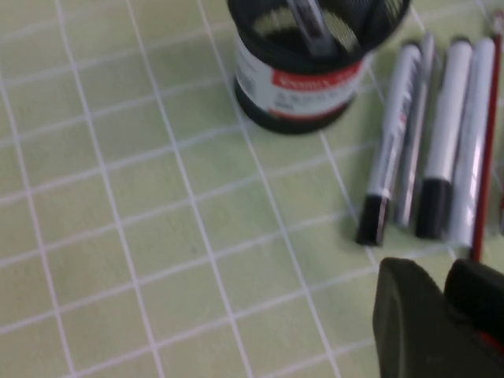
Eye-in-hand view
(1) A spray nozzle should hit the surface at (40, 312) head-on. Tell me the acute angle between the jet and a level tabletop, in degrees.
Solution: 90
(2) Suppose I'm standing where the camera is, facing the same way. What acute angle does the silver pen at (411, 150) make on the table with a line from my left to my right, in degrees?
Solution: 77
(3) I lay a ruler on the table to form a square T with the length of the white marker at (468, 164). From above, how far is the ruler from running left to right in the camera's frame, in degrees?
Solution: 14
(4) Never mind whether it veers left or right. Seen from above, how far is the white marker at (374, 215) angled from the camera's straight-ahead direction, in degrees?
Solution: 16
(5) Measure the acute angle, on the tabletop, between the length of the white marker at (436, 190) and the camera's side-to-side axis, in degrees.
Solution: 76
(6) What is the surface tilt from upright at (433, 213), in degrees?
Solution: 74
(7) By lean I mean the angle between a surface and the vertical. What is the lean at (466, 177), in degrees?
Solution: 66
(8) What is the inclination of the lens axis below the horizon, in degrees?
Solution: 73
